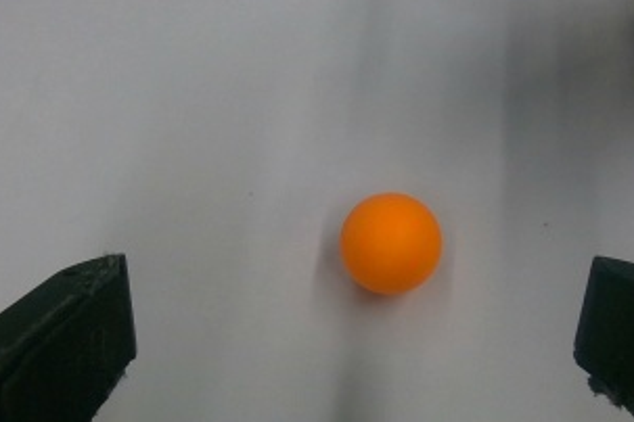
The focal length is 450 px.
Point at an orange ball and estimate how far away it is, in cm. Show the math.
Location: (392, 243)
Endpoints: (391, 193), (391, 293)
Span in the image = 293 - 193 = 100 px
Physical span ≈ 3.8 cm
Depth = focal length * physical span / span in the image = 450 * 3.8 / 100 = 17.1 cm
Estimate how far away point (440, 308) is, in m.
0.189
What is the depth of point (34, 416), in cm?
6.0
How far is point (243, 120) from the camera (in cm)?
23.4
